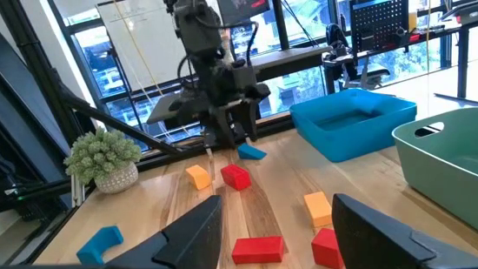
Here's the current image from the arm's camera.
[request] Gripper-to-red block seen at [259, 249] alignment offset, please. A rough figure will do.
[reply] left: 0 centimeters, down: 17 centimeters
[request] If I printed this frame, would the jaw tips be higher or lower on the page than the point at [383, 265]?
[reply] higher
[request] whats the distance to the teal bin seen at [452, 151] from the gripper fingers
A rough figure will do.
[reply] approx. 43 centimeters
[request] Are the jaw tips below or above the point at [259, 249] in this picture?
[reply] above
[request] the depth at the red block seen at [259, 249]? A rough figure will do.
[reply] approx. 34 centimeters
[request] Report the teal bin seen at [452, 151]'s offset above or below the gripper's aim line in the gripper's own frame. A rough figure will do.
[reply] down: 9 centimeters
